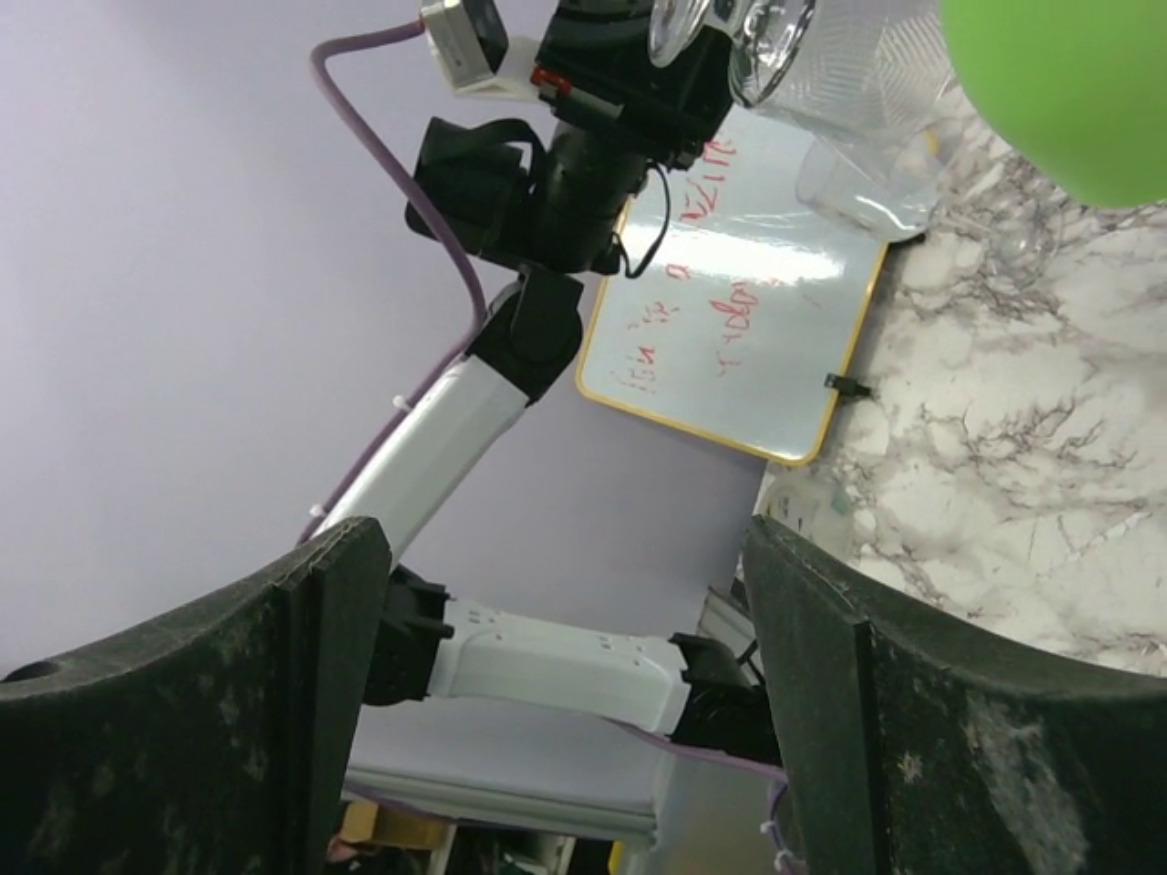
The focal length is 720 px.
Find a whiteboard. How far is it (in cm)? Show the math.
Pixel: (719, 347)
Opposite edges: (659, 252), (862, 320)
Span in pixels = sqrt((862 - 659)^2 + (320 - 252)^2) = 214 px
True span: about 22.1 cm
Depth = focal length * true span / span in pixels = 720 * 22.1 / 214 = 74.4 cm
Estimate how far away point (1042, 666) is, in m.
0.07
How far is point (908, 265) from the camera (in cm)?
66.6
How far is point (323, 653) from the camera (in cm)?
11.3
